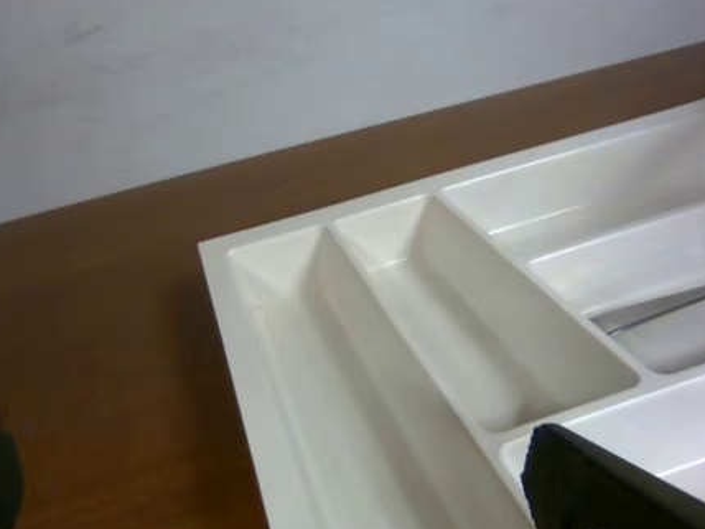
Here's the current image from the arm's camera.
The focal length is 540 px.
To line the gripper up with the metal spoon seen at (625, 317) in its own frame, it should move 8.2 in to the right and 3.7 in down.
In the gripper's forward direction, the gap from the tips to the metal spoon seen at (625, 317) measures 7.9 in.
